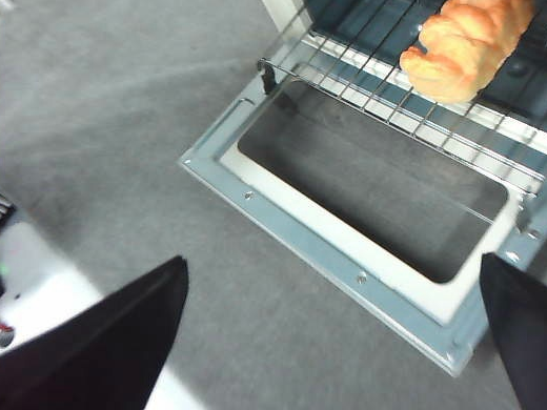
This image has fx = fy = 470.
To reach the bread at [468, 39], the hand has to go right.
